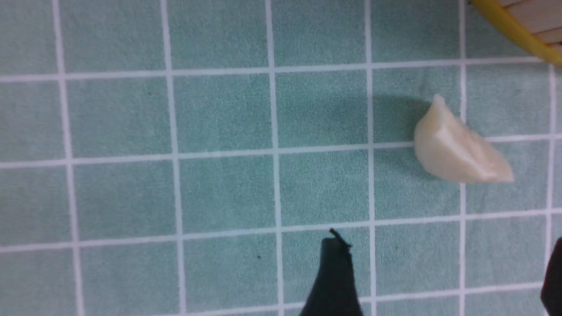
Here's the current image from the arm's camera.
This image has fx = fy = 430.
* **estimated depth of the point at x=290, y=223:** 21.7 cm
* **the point at x=550, y=169 depth value:** 22.9 cm
* **range to the point at x=452, y=269:** 22.8 cm
* **the point at x=282, y=46 distance from viewpoint:** 21.1 cm
* **camera-to-point at x=501, y=274 distance:** 23.1 cm
* **spatial distance the point at x=33, y=96 to the point at x=550, y=169:** 26.3 cm
* **distance camera to the point at x=386, y=270:** 22.4 cm
